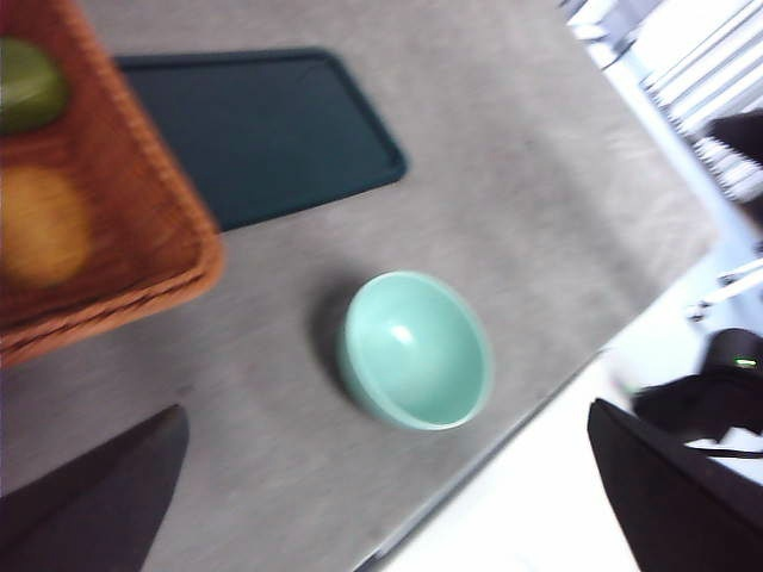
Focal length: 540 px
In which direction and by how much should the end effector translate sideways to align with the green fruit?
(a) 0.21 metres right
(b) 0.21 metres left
b

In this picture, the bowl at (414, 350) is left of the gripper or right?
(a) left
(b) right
b

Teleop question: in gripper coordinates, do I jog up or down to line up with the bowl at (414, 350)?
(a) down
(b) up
a

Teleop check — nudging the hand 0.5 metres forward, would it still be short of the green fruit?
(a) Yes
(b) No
b

